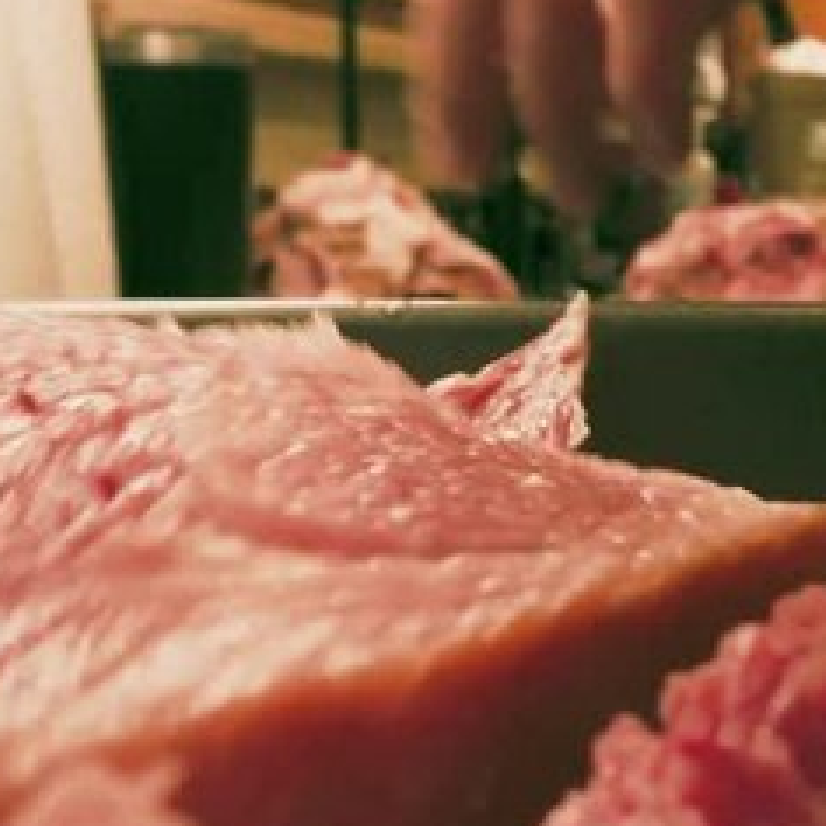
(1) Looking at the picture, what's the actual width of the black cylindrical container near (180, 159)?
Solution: In reality, the black cylindrical container near (180, 159) is 0.08 m wide.
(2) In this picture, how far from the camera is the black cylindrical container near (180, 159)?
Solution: In camera coordinates, the black cylindrical container near (180, 159) has a depth of 1.96 m.
